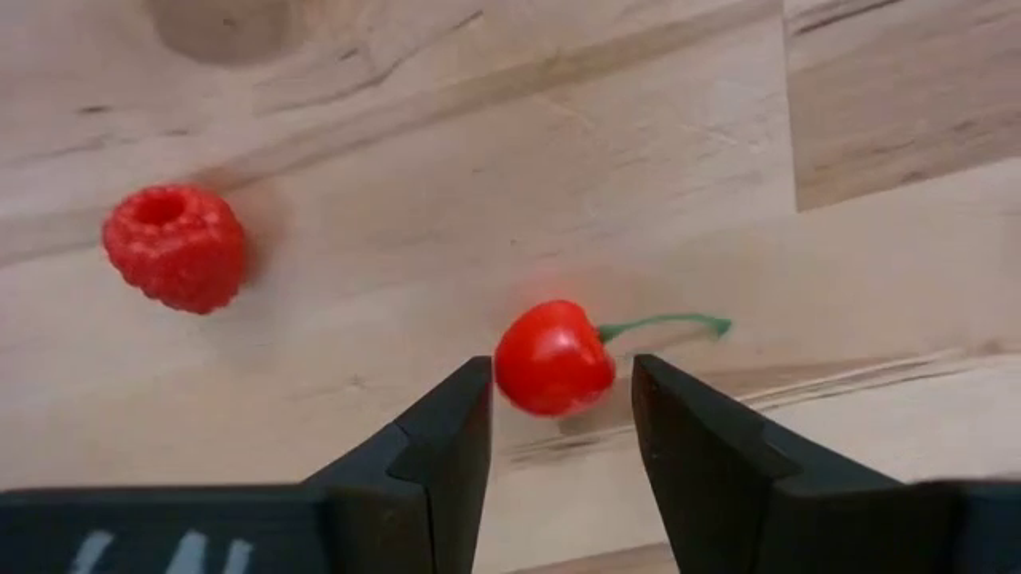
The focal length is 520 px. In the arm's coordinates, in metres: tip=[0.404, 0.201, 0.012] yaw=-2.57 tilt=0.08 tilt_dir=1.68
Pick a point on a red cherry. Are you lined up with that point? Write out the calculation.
Red cherry: at (555, 357)
Spot straight below the gripper: (571, 376)
Gap right in the image ≈ -0.004 m
Gap up in the image ≈ 0.004 m
Image right, in the arm's axes = (cos(yaw), sin(yaw)) = (cos(-2.57), sin(-2.57)) = (-0.841, -0.541)
Image up, in the arm's axes = (-sin(yaw), cos(yaw)) = (0.541, -0.841)
Move = gap right · image right + gap up · image up = -0.004 · (-0.841, -0.541) + 0.004 · (0.541, -0.841) = (0.006, -0.001) m
New position = tip + move = (0.404, 0.201) + (0.006, -0.001) = (0.410, 0.200) m
Distance to move = √(0.006² + (-0.001)²) = 0.006 m
Lined up (within 0.02 m)? 0.006 < 0.02, so yes
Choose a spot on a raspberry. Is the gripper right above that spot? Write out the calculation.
Raspberry: at (176, 247)
Spot straight below the gripper: (571, 376)
Gap right in the image ≈ -0.074 m
Gap up in the image ≈ 0.029 m
Image right, in the arm's axes = (cos(yaw), sin(yaw)) = (cos(-2.57), sin(-2.57)) = (-0.841, -0.541)
Image up, in the arm's axes = (-sin(yaw), cos(yaw)) = (0.541, -0.841)
Move = gap right · image right + gap up · image up = -0.074 · (-0.841, -0.541) + 0.029 · (0.541, -0.841) = (0.078, 0.016) m
New position = tip + move = (0.404, 0.201) + (0.078, 0.016) = (0.482, 0.217) m
Distance to move = √(0.078² + 0.016²) = 0.080 m
Lined up (within 0.02 m)? 0.080 ≥ 0.02, so no
